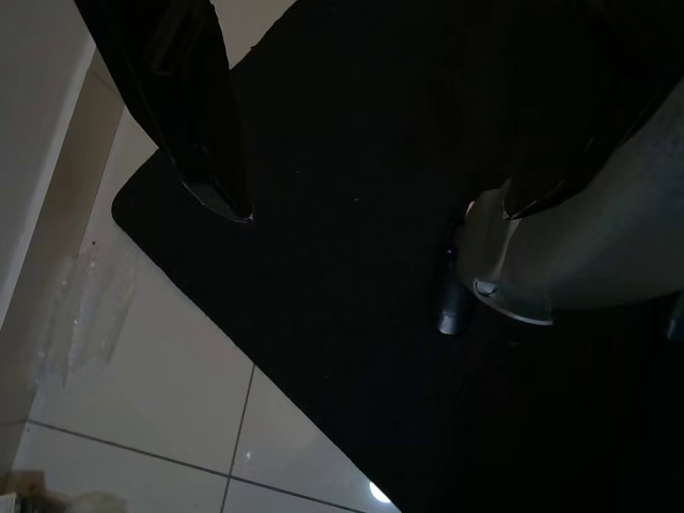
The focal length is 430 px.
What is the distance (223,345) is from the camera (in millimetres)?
643

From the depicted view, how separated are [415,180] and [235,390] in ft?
1.352

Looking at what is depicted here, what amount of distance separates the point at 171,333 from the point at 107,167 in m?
0.322

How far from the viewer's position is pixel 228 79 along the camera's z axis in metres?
0.087

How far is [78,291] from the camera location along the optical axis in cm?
68.0

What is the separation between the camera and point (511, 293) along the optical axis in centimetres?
26.8

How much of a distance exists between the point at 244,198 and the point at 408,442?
552 mm

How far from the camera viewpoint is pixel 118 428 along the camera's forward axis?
64.8cm

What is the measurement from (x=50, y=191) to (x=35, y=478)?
0.440 meters

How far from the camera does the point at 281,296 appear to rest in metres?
0.640

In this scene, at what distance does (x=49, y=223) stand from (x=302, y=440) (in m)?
0.507

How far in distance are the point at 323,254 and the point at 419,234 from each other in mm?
145

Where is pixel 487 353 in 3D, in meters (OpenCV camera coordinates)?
(0.201, 0.122, 0.581)

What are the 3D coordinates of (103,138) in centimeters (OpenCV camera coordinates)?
(-41.2, -21.8, 72.8)

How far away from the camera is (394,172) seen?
2.103ft

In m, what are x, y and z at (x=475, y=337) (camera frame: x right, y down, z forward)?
(0.185, 0.101, 0.587)

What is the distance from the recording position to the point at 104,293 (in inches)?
26.74

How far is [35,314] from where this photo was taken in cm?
63.5
